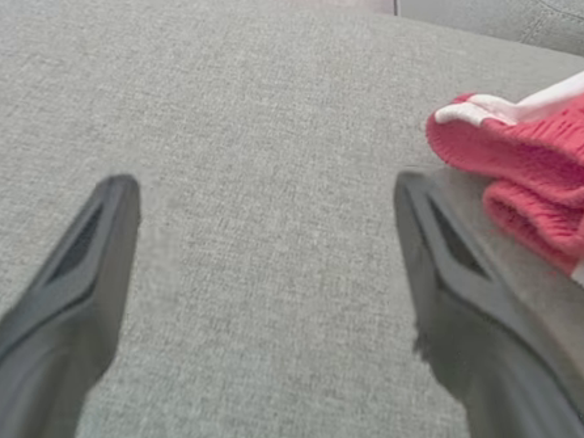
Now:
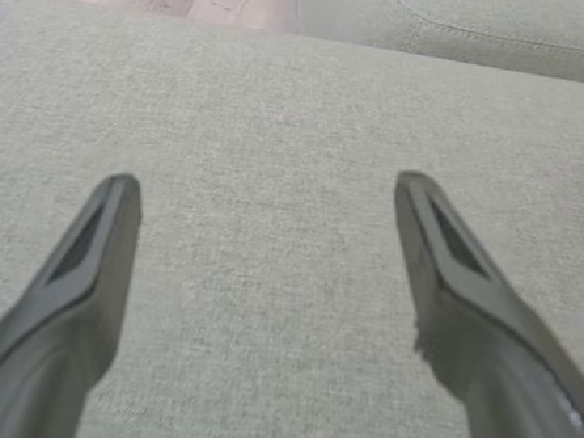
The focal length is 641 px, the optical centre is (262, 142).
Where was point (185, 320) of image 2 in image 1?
[314, 364]
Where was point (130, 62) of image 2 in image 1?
[243, 46]
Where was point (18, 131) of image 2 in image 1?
[128, 120]
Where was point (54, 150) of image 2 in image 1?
[166, 144]
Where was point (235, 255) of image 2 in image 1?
[368, 286]
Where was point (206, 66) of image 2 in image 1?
[325, 54]
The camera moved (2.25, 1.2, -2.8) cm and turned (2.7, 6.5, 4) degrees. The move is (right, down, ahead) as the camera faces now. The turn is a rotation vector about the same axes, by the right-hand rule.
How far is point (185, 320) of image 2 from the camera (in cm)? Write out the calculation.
In image 1: (314, 364)
Lens distortion: small
Without the rotation = (314, 364) rotated by (-2.7, -6.5, -4) degrees = (258, 396)
Parallax in y = 396 − 320 = 76 px
Pixels from centre = 396 − 142 = 254 px
Depth = (focal length × move down − pixels from centre × move ahead) ÷ parallax = (641 × 1.2 − 254 × (-2.8)) ÷ 76 = (769.2 − (-711.2)) ÷ 76 = 1480.4 ÷ 76 = 19.5 cm
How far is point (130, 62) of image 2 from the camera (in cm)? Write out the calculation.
In image 1: (243, 46)
Lens distortion: small
Without the rotation = (243, 46) rotated by (-2.7, -6.5, -4) degrees = (164, 80)
Parallax in x = 164 − 130 = 34 px
Pixels from centre = 164 − 262 = -98 px
Depth = (focal length × move right − pixels from centre × move ahead) ÷ parallax = (641 × 2.25 − (-98) × (-2.8)) ÷ 34 = (1442.25 − 274.4) ÷ 34 = 1167.85 ÷ 34 = 34.3 cm
